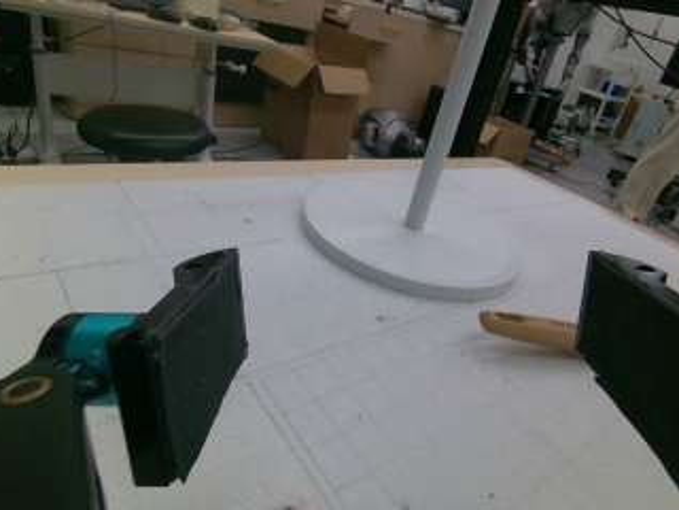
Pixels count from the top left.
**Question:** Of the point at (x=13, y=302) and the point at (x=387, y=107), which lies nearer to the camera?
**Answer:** point at (x=13, y=302)

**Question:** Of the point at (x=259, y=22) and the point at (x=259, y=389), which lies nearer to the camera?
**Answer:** point at (x=259, y=389)

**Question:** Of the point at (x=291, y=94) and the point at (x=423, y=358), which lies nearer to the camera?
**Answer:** point at (x=423, y=358)

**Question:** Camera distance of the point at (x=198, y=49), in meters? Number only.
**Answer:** 1.95

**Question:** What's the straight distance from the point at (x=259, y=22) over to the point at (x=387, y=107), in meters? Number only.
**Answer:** 1.02

